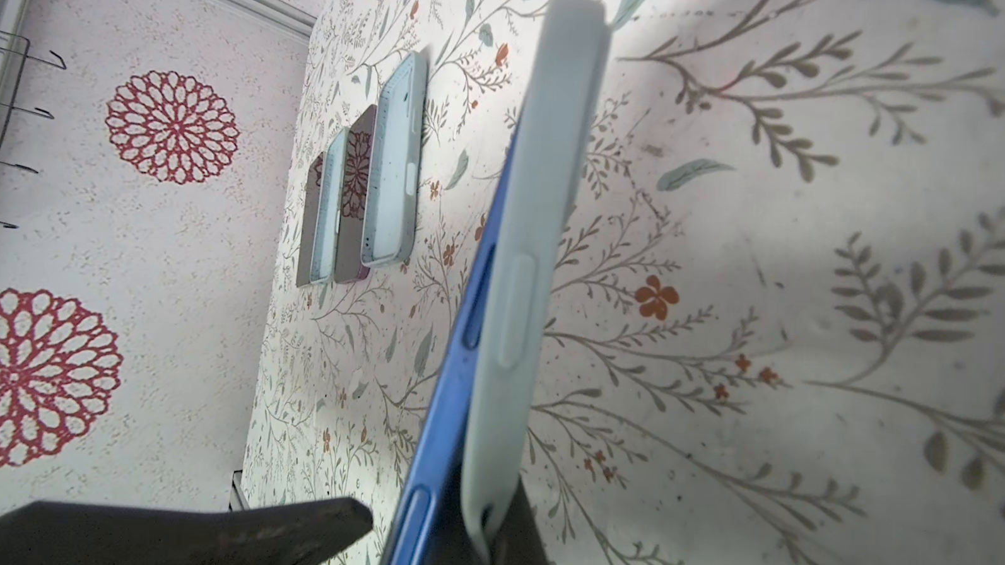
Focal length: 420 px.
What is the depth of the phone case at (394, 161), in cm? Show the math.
Physical size ≈ 15.4 cm
Opposite edges: (385, 264), (404, 59)
Size in the image = √((404 − 385)² + (264 − 59)²) = 206 px
Distance from the camera = focal length × physical size / size in the image = 420 × 15.4 / 206 = 31.4 cm
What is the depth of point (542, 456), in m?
0.169
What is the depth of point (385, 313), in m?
0.311
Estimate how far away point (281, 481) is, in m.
0.457
